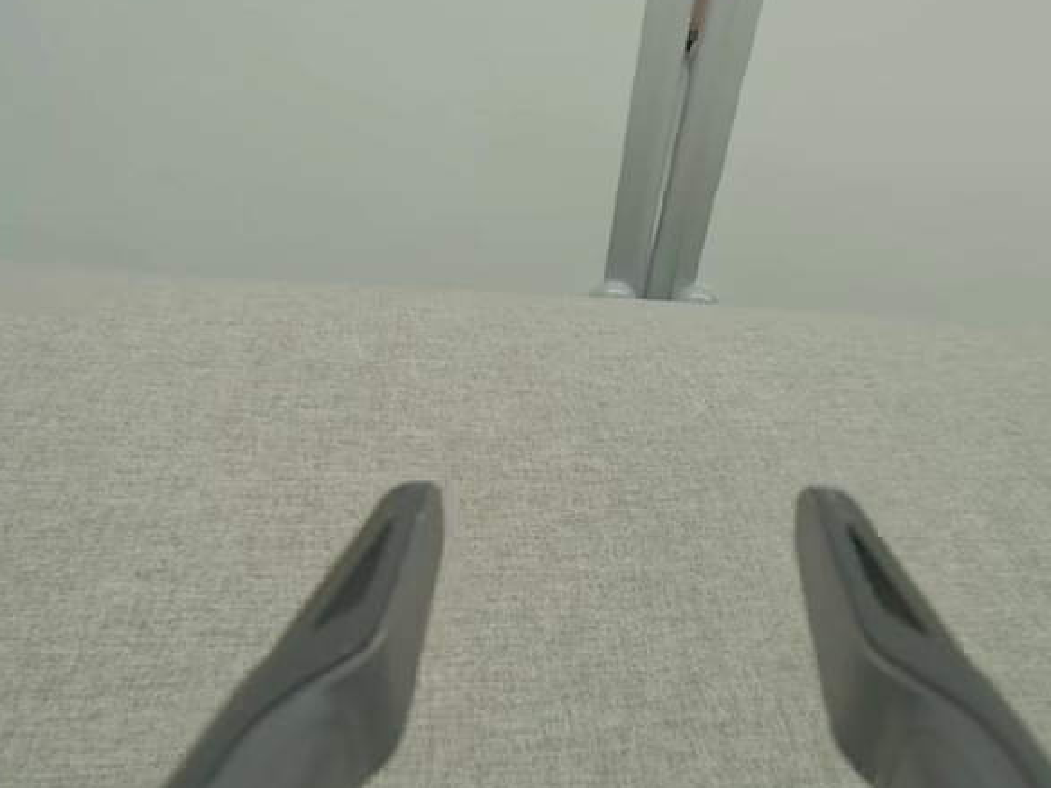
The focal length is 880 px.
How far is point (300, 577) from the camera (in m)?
0.21
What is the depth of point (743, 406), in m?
0.30
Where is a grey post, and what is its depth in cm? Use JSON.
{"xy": [696, 62], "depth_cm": 60.0}
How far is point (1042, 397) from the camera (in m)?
0.34
